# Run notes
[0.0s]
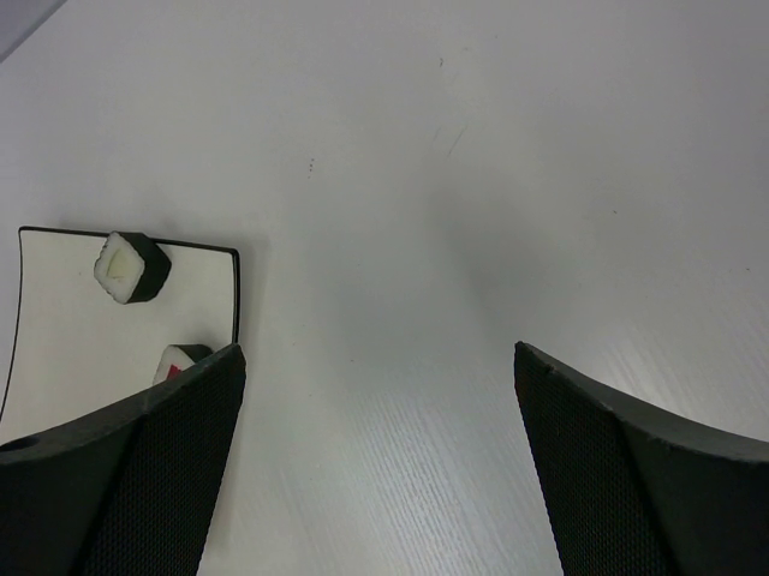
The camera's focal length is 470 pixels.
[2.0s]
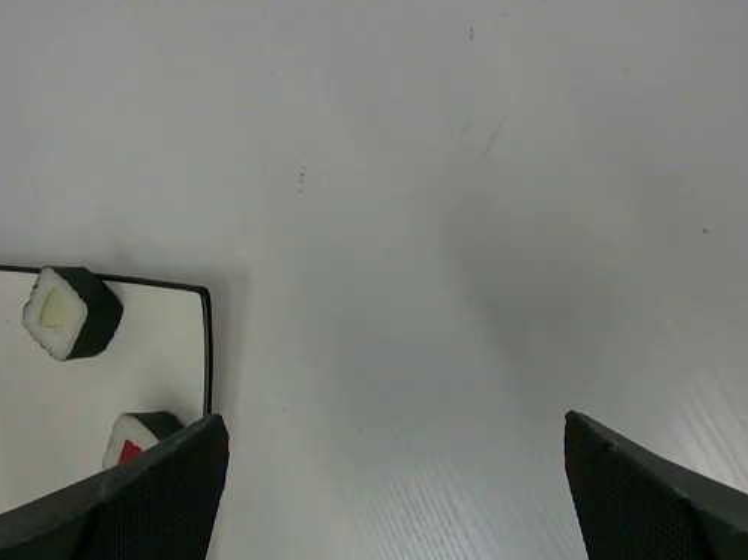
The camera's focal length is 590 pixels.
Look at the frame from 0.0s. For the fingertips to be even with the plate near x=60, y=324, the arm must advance 140mm.
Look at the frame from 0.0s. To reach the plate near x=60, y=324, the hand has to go left.
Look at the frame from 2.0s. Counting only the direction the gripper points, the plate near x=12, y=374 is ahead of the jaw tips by 135mm.
